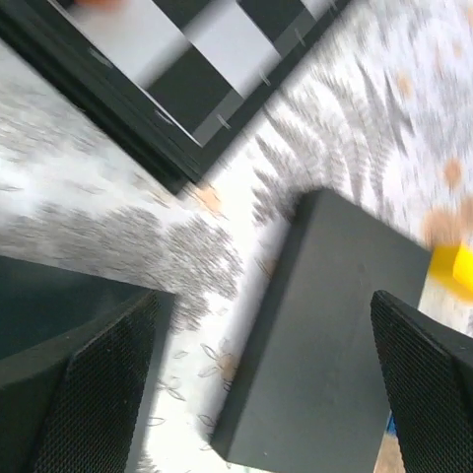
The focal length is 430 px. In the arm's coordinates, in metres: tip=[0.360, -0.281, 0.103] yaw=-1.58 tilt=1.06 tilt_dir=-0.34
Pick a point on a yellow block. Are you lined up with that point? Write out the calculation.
Yellow block: pixel (460, 271)
Where the gripper would land if lowered straight down: (184, 289)
Error right in the picture ≈ 0.195 m
Error up in the picture ≈ 0.011 m
Picture right, in the arm's axes = (cos(yaw), sin(yaw)) = (cos(-1.58), sin(-1.58)) = (-0.009, -1.000)
Picture up, in the arm's axes = (-sin(yaw), cos(yaw)) = (1.000, -0.009)
Move = error right * picture right + error up * picture up = 0.195 * (-0.009, -1.000) + 0.011 * (1.000, -0.009) = (0.009, -0.195) m
New position = tip + move = (0.360, -0.281) + (0.009, -0.195) = (0.369, -0.476) m
Length of the move = sqrt(0.009^2 + (-0.195)^2) = 0.195 m
Lined up (within 0.02 m)? 0.195 >= 0.02, so no
